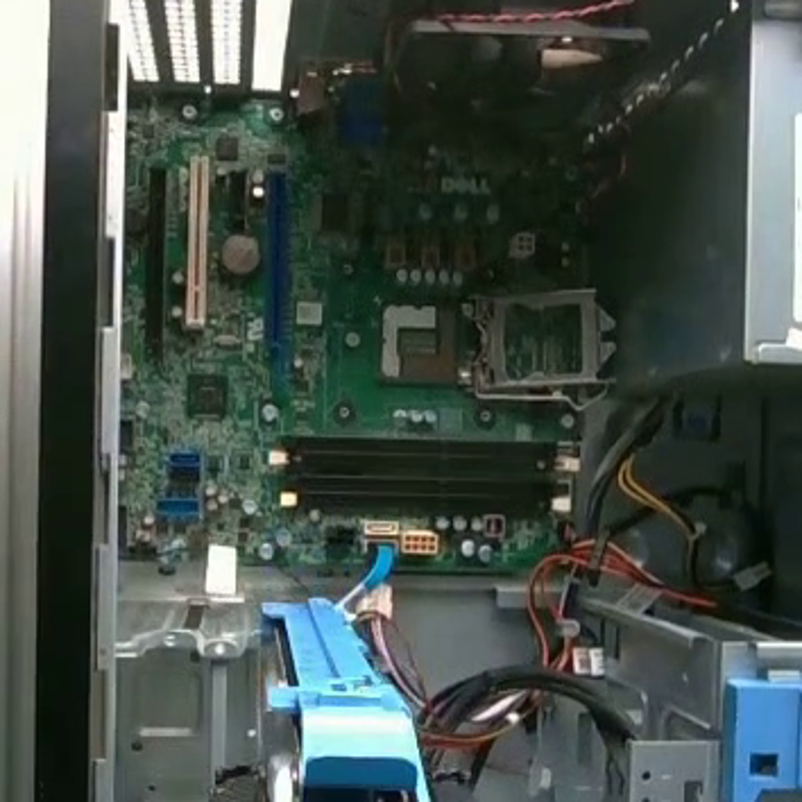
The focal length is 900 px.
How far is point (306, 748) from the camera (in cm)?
13.8
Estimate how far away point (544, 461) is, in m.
0.469
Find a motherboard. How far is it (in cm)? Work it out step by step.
Position in the image: (365, 350)
Edge pixels: (358, 564), (371, 124)
Size in pixels = sqrt((371 - 358)^2 + (564 - 124)^2) = 440 px
True size: about 22.9 cm
Depth = focal length * true size / size in pixels = 900 * 22.9 / 440 = 46.8 cm
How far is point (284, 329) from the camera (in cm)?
46.7
